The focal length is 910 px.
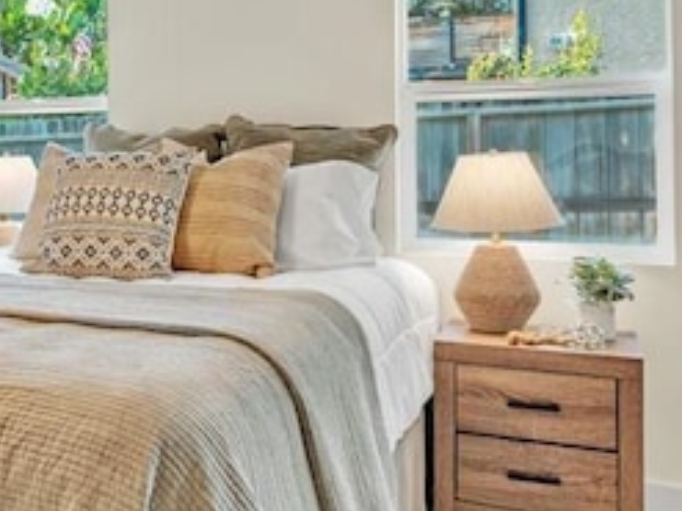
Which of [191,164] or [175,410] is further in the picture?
[191,164]

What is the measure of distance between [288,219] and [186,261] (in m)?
0.35

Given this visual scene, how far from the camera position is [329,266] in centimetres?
286

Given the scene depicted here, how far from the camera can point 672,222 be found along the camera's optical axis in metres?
3.11

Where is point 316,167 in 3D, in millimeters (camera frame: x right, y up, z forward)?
(-89, 292, 3017)

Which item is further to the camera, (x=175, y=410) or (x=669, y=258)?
(x=669, y=258)

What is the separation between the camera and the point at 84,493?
133 centimetres

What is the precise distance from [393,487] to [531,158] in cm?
132

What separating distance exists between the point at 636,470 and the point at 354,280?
2.90ft

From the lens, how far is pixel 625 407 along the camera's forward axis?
2717mm

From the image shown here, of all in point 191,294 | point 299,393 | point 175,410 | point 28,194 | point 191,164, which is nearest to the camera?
point 175,410

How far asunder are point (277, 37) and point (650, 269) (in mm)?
1461

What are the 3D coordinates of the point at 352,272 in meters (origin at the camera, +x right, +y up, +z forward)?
(0.02, -0.04, 2.75)

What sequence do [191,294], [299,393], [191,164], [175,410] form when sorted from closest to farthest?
[175,410]
[299,393]
[191,294]
[191,164]

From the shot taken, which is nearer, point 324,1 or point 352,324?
point 352,324

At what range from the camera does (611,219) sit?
3201mm

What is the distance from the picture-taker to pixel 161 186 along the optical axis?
2.72 meters

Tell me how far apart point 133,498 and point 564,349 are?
1.72m

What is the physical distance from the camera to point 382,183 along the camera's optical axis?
330cm

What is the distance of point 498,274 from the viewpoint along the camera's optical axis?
2.92m

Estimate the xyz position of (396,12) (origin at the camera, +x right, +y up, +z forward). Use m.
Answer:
(0.19, 0.87, 3.28)

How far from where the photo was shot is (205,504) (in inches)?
54.1

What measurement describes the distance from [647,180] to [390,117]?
83 cm
